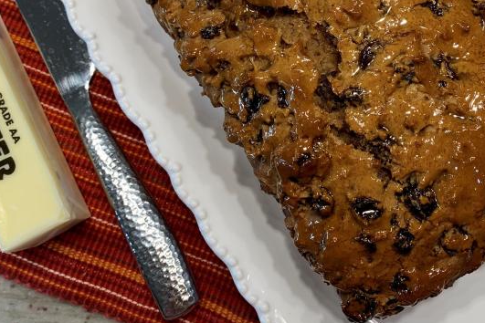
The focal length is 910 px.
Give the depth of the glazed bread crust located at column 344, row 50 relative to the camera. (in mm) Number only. 367
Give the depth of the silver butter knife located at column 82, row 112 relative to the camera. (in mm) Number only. 466
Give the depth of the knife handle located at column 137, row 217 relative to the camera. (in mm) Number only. 458
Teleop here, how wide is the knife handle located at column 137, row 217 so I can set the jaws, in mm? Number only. 21
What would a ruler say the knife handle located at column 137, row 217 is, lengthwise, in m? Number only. 0.120
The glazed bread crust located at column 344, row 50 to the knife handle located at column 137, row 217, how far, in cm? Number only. 16.2
